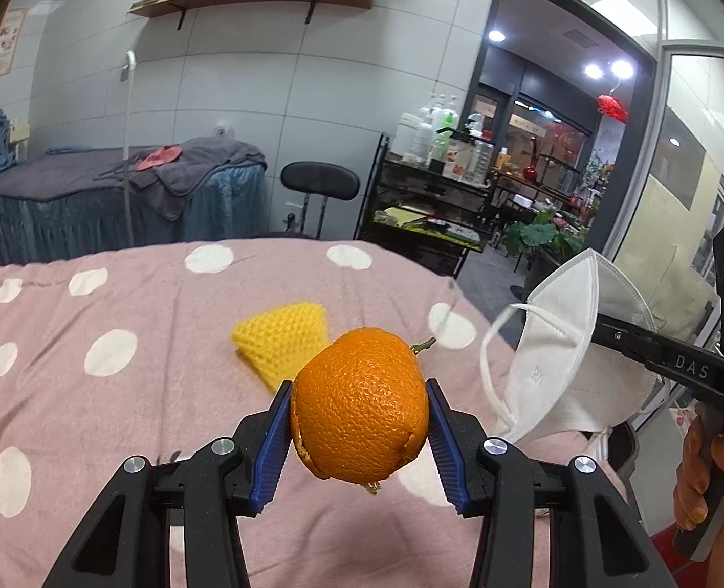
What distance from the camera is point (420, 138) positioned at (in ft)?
2.979

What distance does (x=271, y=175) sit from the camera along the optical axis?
1336mm

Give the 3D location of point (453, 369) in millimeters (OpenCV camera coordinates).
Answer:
(100, 82, 327)

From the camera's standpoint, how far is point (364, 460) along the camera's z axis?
8.6 cm

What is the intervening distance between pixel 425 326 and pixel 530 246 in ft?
6.510

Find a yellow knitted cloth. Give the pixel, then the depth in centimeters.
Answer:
(284, 338), 27.7 centimeters

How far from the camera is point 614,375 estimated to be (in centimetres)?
15.2

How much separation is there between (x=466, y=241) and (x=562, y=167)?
13.977 feet

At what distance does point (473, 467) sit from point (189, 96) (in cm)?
169.3

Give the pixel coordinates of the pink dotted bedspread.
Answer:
(79,425)

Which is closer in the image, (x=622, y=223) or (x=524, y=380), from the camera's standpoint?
(x=524, y=380)

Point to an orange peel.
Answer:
[360, 405]

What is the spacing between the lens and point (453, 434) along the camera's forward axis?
0.081m

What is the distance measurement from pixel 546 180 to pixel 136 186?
187.24 inches

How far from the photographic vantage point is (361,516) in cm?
17.9

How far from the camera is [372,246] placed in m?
0.510

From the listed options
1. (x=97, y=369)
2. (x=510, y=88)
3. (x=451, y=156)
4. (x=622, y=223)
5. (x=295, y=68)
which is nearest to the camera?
(x=97, y=369)

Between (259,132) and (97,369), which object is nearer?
(97,369)

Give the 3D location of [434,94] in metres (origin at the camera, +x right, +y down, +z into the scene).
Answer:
(0.294, -0.823, 1.080)

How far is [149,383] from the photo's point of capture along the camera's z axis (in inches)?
8.85
